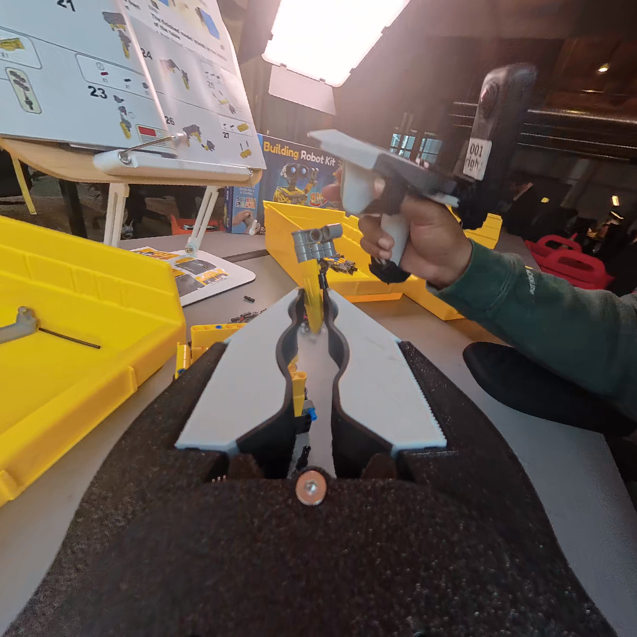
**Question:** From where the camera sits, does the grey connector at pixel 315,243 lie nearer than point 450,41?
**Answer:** yes

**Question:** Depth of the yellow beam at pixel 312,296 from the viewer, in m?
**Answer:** 0.137 meters

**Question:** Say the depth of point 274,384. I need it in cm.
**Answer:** 7.9 centimeters

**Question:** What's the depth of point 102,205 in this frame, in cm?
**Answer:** 161.3 centimeters

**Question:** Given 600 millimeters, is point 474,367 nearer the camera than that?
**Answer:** yes

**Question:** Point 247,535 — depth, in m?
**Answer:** 0.046 meters

